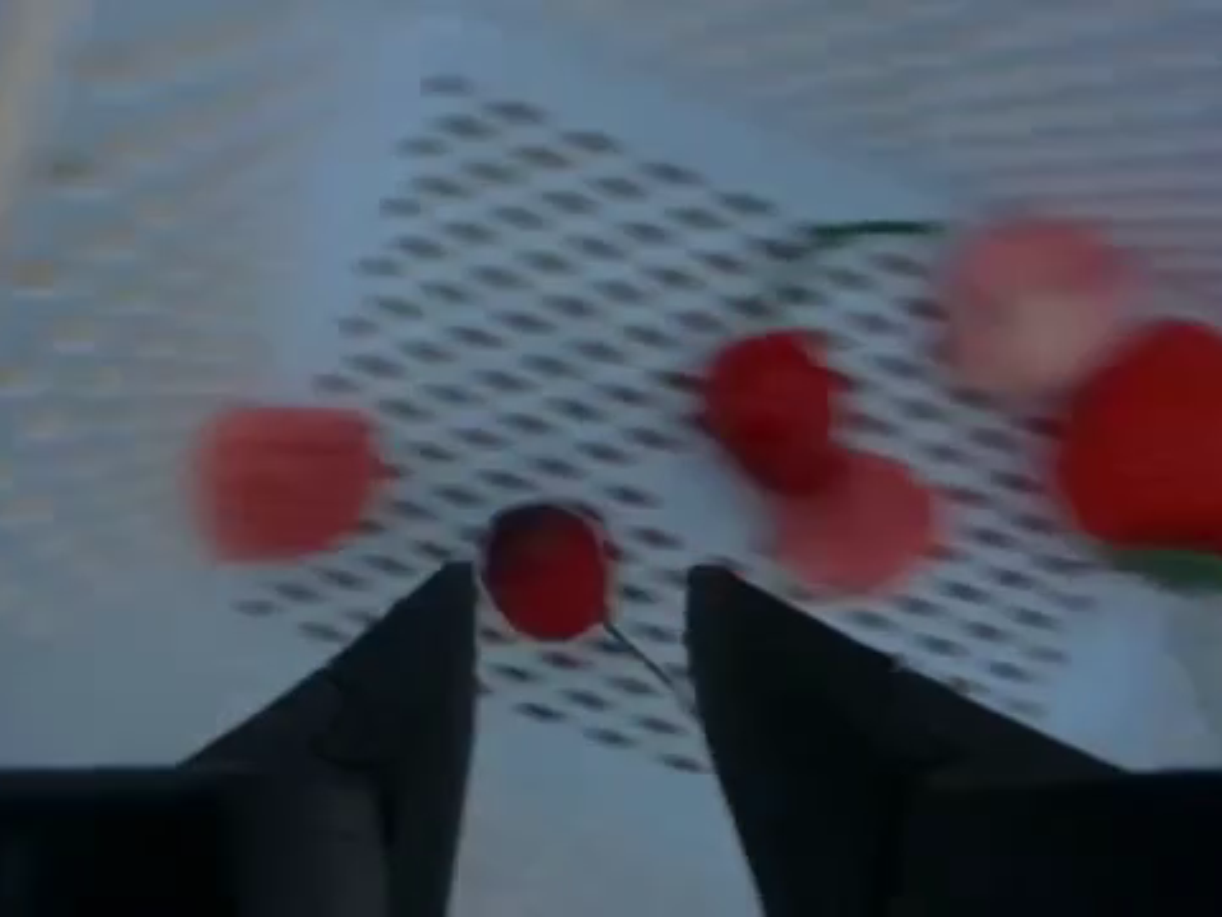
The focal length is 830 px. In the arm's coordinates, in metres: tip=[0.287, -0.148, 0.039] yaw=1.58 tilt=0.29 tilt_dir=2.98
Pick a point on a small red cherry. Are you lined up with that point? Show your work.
Small red cherry: at (548, 566)
Going straight down, the gripper lands at: (556, 565)
Gap right in the picture ≈ -0.001 m
Gap up in the picture ≈ 0.000 m
Picture right, in the arm's axes = (cos(yaw), sin(yaw)) = (cos(1.58), sin(1.58)) = (-0.009, 1.000)
Picture up, in the arm's axes = (-sin(yaw), cos(yaw)) = (-1.000, -0.009)
Move = gap right × picture right + gap up × picture up = -0.001 × (-0.009, 1.000) + 0.000 × (-1.000, -0.009) = (0.000, -0.001) m
New position = tip + move = (0.287, -0.148) + (0.000, -0.001) = (0.287, -0.149) m
Distance to move = √(0.000² + (-0.001)²) = 0.001 m
Lined up (within 0.02 m)? 0.001 < 0.02, so yes
